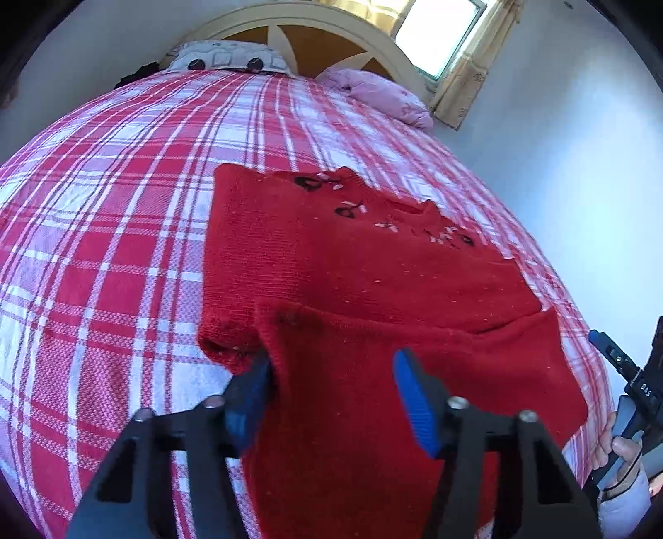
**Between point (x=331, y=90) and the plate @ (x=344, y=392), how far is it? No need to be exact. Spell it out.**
no plate visible

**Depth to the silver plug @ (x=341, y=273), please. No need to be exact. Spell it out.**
no silver plug in view

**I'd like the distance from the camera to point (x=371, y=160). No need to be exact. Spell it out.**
forty-two centimetres

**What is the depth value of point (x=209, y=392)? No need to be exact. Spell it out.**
eleven centimetres

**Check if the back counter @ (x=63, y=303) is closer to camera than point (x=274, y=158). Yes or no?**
not in this picture

